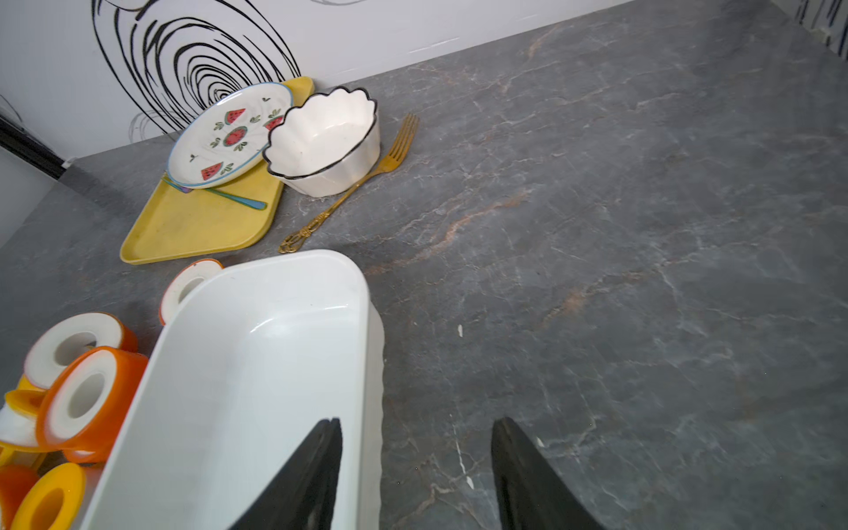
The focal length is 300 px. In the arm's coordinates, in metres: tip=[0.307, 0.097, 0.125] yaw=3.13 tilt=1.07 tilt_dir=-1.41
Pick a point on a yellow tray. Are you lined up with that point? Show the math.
Yellow tray: at (195, 223)
Where the gripper would land, going straight down: (469, 453)
Offset right in the picture ≈ -0.328 m
Offset up in the picture ≈ 0.237 m
Picture right, in the arm's axes = (cos(yaw), sin(yaw)) = (cos(3.13), sin(3.13)) = (-1.000, 0.012)
Picture up, in the arm's axes = (-sin(yaw), cos(yaw)) = (-0.012, -1.000)
Move = offset right × picture right + offset up × picture up = -0.328 × (-1.000, 0.012) + 0.237 × (-0.012, -1.000) = (0.325, -0.241) m
New position = tip + move = (0.307, 0.097) + (0.325, -0.241) = (0.632, -0.144) m
Length of the move = √(0.325² + (-0.241)²) = 0.405 m
Lined up (within 0.02 m)? 0.405 ≥ 0.02, so no
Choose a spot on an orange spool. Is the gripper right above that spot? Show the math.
Orange spool: at (86, 403)
Where the gripper would land, going straight down: (469, 453)
Offset right in the picture ≈ -0.299 m
Offset up in the picture ≈ 0.030 m
Picture right, in the arm's axes = (cos(yaw), sin(yaw)) = (cos(3.13), sin(3.13)) = (-1.000, 0.012)
Picture up, in the arm's axes = (-sin(yaw), cos(yaw)) = (-0.012, -1.000)
Move = offset right × picture right + offset up × picture up = -0.299 × (-1.000, 0.012) + 0.030 × (-0.012, -1.000) = (0.299, -0.034) m
New position = tip + move = (0.307, 0.097) + (0.299, -0.034) = (0.606, 0.063) m
Length of the move = √(0.299² + (-0.034)²) = 0.301 m
Lined up (within 0.02 m)? 0.301 ≥ 0.02, so no
